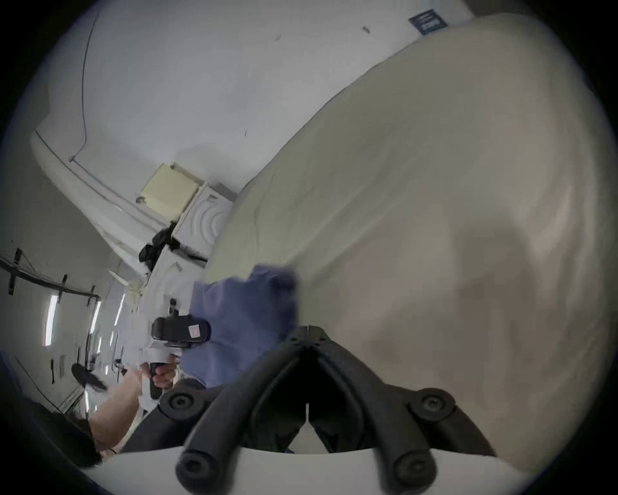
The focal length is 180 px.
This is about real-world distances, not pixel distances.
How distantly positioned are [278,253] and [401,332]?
211 mm

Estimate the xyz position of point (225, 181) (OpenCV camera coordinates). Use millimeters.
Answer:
(-772, -610, 1513)

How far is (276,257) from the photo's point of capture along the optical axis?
27.9 cm

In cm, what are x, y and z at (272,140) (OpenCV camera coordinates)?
(-25.0, -73.1, 110.2)

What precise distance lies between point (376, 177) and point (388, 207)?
0.05m

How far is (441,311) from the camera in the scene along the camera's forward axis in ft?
0.29

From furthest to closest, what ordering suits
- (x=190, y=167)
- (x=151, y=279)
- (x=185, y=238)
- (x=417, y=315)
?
(x=190, y=167), (x=185, y=238), (x=151, y=279), (x=417, y=315)

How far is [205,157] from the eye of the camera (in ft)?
4.20

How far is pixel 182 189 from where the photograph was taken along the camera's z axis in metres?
1.35

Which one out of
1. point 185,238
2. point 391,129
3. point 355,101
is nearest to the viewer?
point 391,129

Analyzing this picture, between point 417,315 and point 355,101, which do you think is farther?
point 355,101

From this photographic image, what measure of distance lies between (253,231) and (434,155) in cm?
41.3

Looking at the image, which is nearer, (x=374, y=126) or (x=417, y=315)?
(x=417, y=315)

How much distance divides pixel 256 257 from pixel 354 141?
274 mm

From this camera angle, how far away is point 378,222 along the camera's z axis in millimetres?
155

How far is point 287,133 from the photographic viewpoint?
1.04 m

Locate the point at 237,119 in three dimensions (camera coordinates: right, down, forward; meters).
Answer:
(-0.486, -0.866, 0.973)

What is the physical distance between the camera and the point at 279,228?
320 millimetres

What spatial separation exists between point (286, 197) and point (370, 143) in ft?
0.67

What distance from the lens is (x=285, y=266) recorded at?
0.24 m

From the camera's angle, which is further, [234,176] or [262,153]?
[234,176]

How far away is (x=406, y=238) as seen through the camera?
130 millimetres

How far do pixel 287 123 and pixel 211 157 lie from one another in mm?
755
